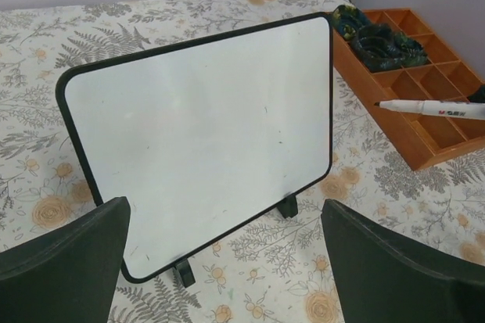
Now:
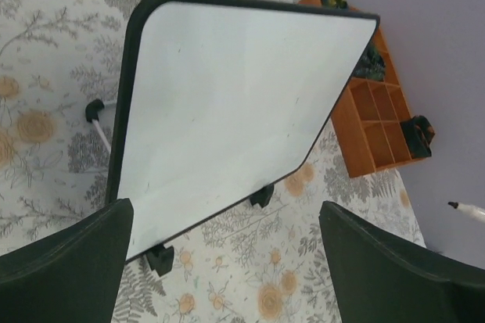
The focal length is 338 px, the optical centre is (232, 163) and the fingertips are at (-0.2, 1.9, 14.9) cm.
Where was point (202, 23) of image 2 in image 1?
[111, 78]
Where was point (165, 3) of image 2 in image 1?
[73, 77]
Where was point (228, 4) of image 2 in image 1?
[125, 60]
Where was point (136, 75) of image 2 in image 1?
[76, 127]
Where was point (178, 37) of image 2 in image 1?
[97, 93]
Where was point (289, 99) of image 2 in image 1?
[253, 111]
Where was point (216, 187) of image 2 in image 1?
[218, 203]
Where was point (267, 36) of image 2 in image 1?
[185, 69]
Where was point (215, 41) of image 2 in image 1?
[131, 87]
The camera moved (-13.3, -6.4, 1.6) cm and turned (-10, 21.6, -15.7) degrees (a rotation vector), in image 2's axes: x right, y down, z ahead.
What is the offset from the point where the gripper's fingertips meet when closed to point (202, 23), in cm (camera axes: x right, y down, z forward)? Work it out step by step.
Match in image 1: (111, 78)
Lens distortion: small
Corrected for the turn = (111, 78) rotated by (10, -21.6, 15.7) degrees = (-32, -80)
Disparity in x = -32 − 202 = -234 px
Pixels from centre = -32 − 232 = -264 px
Depth = (focal length × move right − pixels from centre × move ahead) ÷ disparity = (338 × (-13.3) − (-264) × 1.6) ÷ (-234) = (-4495.4 − (-422.4)) ÷ (-234) = -4073 ÷ (-234) = 17.4 cm
Right of the camera = (x − centre x) × depth ÷ focal length = (202 − 232) × 17.4 ÷ 338 = -1.5 cm
Down from the camera = (y − centre y) × depth ÷ focal length = (23 − 163) × 17.4 ÷ 338 = -7.2 cm
Offset = (right, down, depth) − fingertips = (-1.5, -7.2, 17.4) − (-0.2, 1.9, 14.9) = (-1.3, -9.1, 2.5) cm
Between the fingers? no
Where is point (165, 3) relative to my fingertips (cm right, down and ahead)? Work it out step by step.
Match in image 1: (73, 77)
Lens distortion: small
Corrected for the turn = (73, 77) rotated by (10, -21.6, 15.7) degrees = (-96, -109)
Disparity in x = -96 − 165 = -261 px
Pixels from centre = -96 − 232 = -328 px
Depth = (focal length × move right − pixels from centre × move ahead) ÷ disparity = (338 × (-13.3) − (-328) × 1.6) ÷ (-261) = (-4495.4 − (-524.8)) ÷ (-261) = -3970.6 ÷ (-261) = 15.2 cm
Right of the camera = (x − centre x) × depth ÷ focal length = (165 − 232) × 15.2 ÷ 338 = -3.0 cm
Down from the camera = (y − centre y) × depth ÷ focal length = (3 − 163) × 15.2 ÷ 338 = -7.2 cm
Offset = (right, down, depth) − fingertips = (-3.0, -7.2, 15.2) − (-0.2, 1.9, 14.9) = (-2.8, -9.1, 0.3) cm
Between the fingers? no
